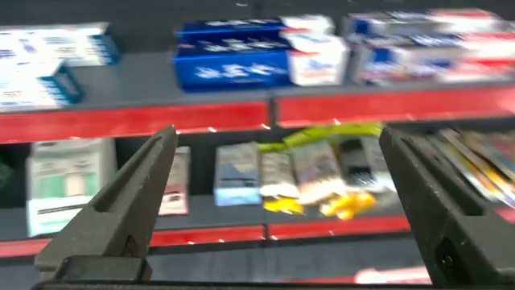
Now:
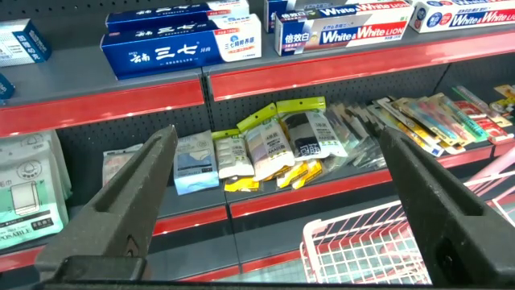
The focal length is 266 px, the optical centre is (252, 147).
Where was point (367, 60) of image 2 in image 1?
[460, 100]
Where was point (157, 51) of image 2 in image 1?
[230, 69]
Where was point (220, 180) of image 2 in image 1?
[261, 197]
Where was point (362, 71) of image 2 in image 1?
[452, 111]
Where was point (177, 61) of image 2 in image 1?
[247, 80]
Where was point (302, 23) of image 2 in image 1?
[392, 53]
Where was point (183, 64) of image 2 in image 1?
[253, 83]
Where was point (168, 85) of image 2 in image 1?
[234, 105]
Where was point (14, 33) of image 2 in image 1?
[91, 36]
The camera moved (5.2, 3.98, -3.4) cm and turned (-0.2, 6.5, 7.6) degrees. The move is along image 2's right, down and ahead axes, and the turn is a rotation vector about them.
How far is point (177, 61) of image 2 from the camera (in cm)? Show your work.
Match in image 1: (247, 80)
Lens distortion: small
With the camera's turn undone = (247, 80) rotated by (0.2, -6.5, -7.6) degrees = (208, 82)
Shift in x = 208 − 177 = 31 px
Pixels from centre = 208 − 252 = -44 px
Depth = (focal length × move right − pixels from centre × move ahead) ÷ shift = (266 × 5.2 − (-44) × (-3.4)) ÷ 31 = (1383.2 − 149.6) ÷ 31 = 1233.6 ÷ 31 = 39.8 cm
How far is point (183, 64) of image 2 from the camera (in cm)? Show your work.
Match in image 1: (253, 83)
Lens distortion: small
With the camera's turn undone = (253, 83) rotated by (0.2, -6.5, -7.6) degrees = (214, 84)
Shift in x = 214 − 183 = 31 px
Pixels from centre = 214 − 252 = -38 px
Depth = (focal length × move right − pixels from centre × move ahead) ÷ shift = (266 × 5.2 − (-38) × (-3.4)) ÷ 31 = (1383.2 − 129.2) ÷ 31 = 1254 ÷ 31 = 40.5 cm
